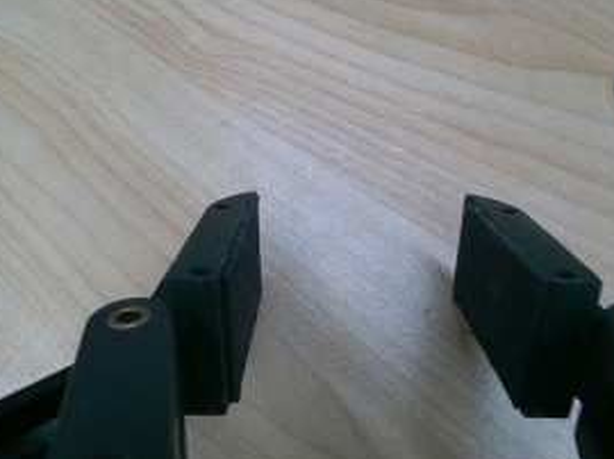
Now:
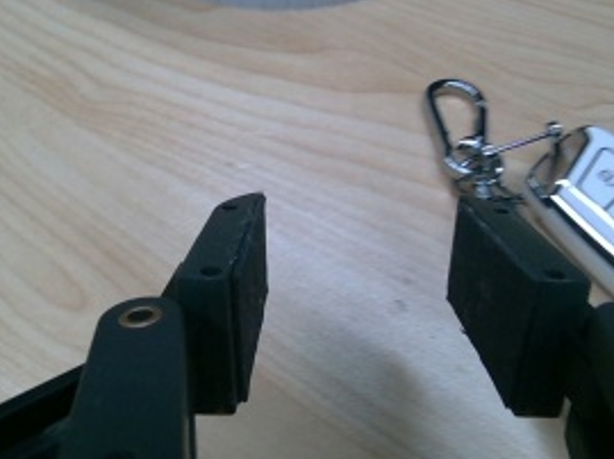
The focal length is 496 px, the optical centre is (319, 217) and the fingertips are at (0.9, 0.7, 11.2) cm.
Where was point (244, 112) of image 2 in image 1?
[391, 81]
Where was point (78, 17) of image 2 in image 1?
out of view
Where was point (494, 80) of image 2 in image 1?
out of view
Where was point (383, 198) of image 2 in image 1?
[577, 209]
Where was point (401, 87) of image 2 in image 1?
[586, 66]
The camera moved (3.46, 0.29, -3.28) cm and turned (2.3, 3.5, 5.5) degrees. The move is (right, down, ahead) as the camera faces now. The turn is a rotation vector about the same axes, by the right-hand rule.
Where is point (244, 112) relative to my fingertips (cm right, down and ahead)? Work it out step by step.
In image 1: (391, 81)
Lens distortion: small
With the camera's turn undone = (391, 81) rotated by (-2.3, -3.5, -5.5) degrees = (348, 98)
Parallax in x = 348 − 244 = 104 px
Pixels from centre = 348 − 319 = 29 px
Depth = (focal length × move right − pixels from centre × move ahead) ÷ parallax = (496 × 3.46 − 29 × (-3.28)) ÷ 104 = (1716.16 − (-95.12)) ÷ 104 = 1811.28 ÷ 104 = 17.4 cm
Right of the camera = (x − centre x) × depth ÷ focal length = (244 − 319) × 17.4 ÷ 496 = -2.6 cm
Down from the camera = (y − centre y) × depth ÷ focal length = (112 − 217) × 17.4 ÷ 496 = -3.7 cm
Offset = (right, down, depth) − fingertips = (-2.6, -3.7, 17.4) − (0.9, 0.7, 11.2) = (-3.5, -4.4, 6.2) cm
Would closing now pinch that exact spot? no
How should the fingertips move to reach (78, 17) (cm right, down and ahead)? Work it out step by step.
In image 1: out of view, so can't triangulate
Estimated depth ≈ 20.4 cm
Right of the camera = (x − centre x) × depth ÷ focal length = (78 − 319) × 20.4 ÷ 496 = -9.9 cm
Down from the camera = (y − centre y) × depth ÷ focal length = (17 − 217) × 20.4 ÷ 496 = -8.2 cm
Offset = (right, down, depth) − fingertips = (-9.9, -8.2, 20.4) − (0.9, 0.7, 11.2) = (-10.8, -8.9, 9.2) cm
Would closing now pinch that exact spot? no
